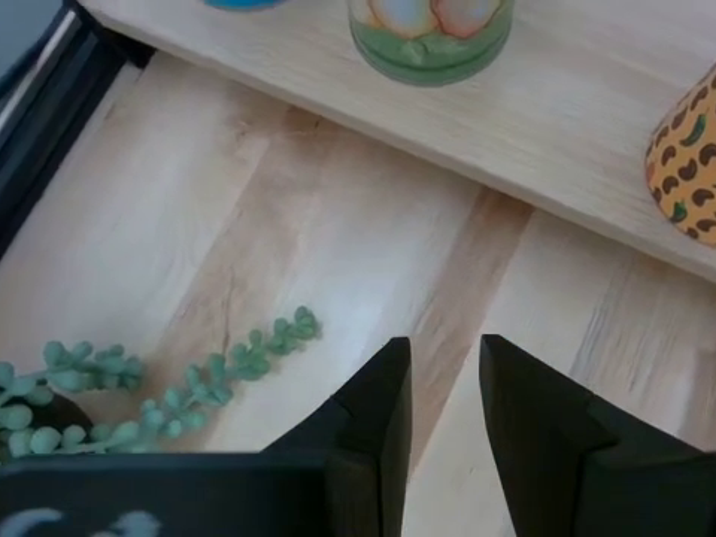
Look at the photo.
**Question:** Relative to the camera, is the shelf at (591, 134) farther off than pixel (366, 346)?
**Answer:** no

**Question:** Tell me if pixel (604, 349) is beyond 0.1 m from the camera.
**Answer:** yes

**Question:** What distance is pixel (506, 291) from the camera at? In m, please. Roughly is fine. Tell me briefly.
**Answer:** From the viewpoint of this photo, pixel (506, 291) is 0.22 m away.

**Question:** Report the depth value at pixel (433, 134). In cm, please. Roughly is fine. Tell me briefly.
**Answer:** Seen from the camera, pixel (433, 134) lies at a depth of 19 cm.

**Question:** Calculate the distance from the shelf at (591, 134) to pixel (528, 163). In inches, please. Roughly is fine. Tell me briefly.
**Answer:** The real-world distance between the shelf at (591, 134) and pixel (528, 163) is approximately 1 in.

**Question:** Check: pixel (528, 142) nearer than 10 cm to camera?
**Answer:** no

